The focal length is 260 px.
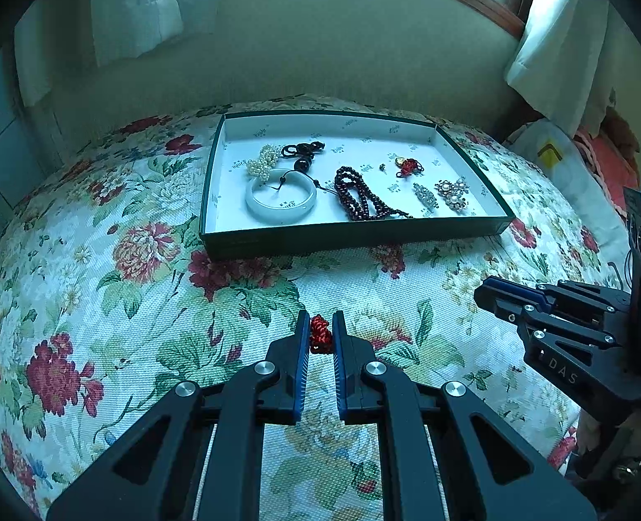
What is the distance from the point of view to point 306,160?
266 mm

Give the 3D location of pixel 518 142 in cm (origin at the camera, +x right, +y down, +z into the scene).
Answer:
(63.0, -37.2, 56.4)

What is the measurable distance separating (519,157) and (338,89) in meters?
0.496

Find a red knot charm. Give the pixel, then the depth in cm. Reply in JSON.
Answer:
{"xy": [409, 167], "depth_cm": 29.4}

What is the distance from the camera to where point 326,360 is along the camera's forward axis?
16.6cm

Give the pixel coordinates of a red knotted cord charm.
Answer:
[320,336]

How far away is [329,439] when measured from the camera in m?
0.134

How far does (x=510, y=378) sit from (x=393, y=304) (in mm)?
136

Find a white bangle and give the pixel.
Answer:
(280, 196)

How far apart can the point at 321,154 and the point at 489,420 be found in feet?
1.020

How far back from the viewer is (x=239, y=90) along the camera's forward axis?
0.443 meters

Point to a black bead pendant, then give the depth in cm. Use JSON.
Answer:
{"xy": [301, 152], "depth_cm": 28.6}

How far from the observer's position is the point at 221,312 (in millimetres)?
175

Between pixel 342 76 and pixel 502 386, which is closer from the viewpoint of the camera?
pixel 502 386

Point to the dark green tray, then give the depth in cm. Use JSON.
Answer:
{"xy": [346, 237], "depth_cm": 20.7}

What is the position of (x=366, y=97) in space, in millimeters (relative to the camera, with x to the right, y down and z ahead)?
(113, -401, 531)

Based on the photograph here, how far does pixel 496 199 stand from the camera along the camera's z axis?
10.42 inches

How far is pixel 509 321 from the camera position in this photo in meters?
0.129

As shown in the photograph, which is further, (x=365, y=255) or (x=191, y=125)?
(x=191, y=125)

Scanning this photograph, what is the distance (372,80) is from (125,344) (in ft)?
2.173

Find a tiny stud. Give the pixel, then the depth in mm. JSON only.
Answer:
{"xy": [382, 167], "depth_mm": 297}

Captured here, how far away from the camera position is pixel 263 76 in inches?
17.07

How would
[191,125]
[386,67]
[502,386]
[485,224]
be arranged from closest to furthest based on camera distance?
1. [502,386]
2. [485,224]
3. [191,125]
4. [386,67]
